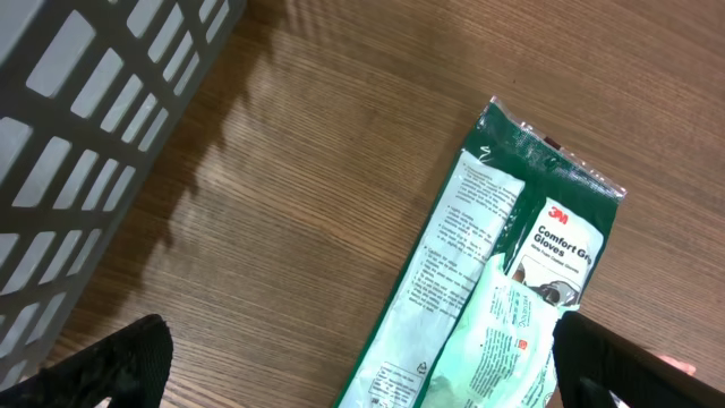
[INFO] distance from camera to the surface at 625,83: 307 millimetres.
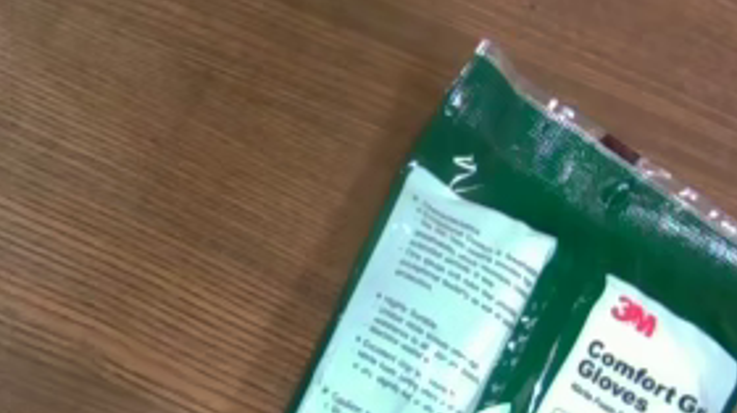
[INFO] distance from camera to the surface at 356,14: 297 millimetres.
